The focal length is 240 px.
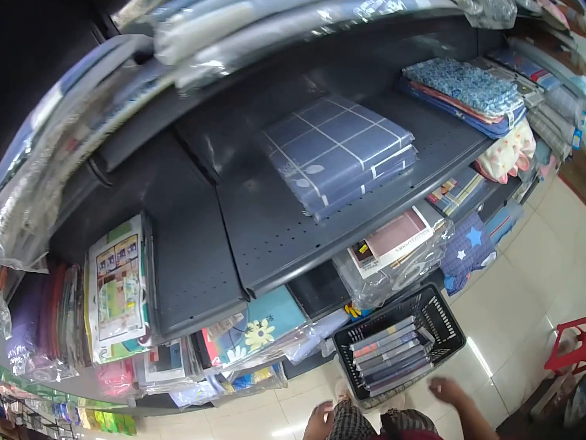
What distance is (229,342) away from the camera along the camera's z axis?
22.94 inches

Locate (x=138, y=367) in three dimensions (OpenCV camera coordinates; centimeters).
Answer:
(-55.3, 54.7, 61.1)

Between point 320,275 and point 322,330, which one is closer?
point 320,275

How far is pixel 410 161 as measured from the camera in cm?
43.2

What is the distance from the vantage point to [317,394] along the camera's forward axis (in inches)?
41.27

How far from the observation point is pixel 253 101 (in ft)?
2.00

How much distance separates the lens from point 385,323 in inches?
35.69

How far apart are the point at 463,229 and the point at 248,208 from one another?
2.730 feet

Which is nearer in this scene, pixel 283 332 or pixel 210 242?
pixel 210 242

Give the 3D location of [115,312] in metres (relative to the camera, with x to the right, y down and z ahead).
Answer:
(-0.409, 0.221, 0.413)

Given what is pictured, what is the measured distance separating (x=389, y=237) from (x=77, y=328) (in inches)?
36.50

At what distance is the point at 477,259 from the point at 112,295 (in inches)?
48.21

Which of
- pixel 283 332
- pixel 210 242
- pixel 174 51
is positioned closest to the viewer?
pixel 174 51

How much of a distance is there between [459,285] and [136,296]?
1.09m

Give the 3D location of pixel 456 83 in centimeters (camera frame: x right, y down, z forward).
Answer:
(46.0, -37.1, 46.6)

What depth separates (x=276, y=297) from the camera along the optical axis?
63.4cm

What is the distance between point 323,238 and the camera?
16.69 inches

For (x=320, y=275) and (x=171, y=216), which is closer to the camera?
(x=171, y=216)

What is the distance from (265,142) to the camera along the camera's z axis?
1.703 ft

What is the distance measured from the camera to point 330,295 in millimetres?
683

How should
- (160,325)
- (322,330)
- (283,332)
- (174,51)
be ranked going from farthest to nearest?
(322,330), (283,332), (160,325), (174,51)

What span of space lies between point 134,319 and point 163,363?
0.37 m

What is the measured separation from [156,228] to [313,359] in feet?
3.31
